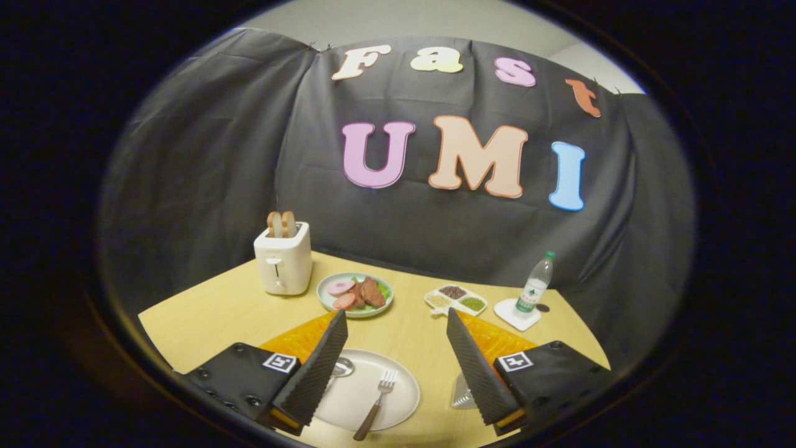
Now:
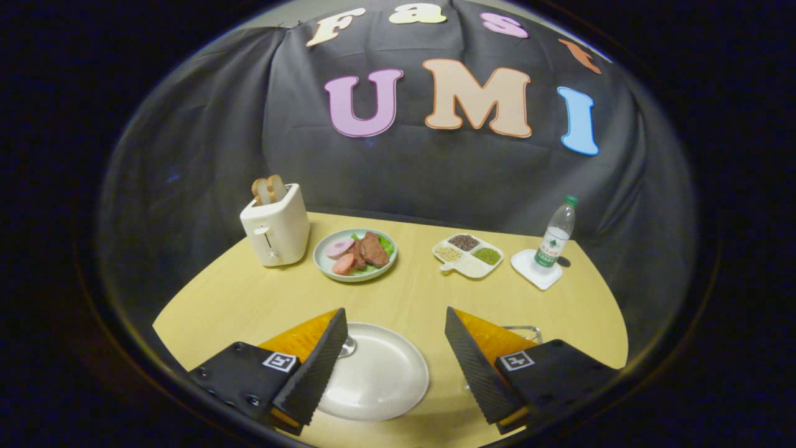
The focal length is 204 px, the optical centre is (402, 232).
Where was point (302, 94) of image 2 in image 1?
[321, 132]
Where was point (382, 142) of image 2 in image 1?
[387, 194]
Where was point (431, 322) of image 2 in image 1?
[421, 355]
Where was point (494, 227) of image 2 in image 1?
[480, 280]
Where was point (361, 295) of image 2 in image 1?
[359, 330]
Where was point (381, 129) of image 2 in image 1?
[388, 182]
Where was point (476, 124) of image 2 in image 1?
[473, 185]
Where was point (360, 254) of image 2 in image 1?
[360, 295]
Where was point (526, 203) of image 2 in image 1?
[511, 257]
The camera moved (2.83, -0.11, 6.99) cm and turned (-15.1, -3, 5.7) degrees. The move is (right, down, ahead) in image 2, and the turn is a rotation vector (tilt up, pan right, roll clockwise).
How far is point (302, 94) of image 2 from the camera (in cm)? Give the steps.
Same point in image 1: (321, 132)
Lens distortion: too large to triangulate
Estimated depth ≈ 55.9 cm
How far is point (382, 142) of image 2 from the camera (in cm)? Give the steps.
Same point in image 1: (387, 194)
Lens distortion: too large to triangulate
Estimated depth ≈ 63.1 cm
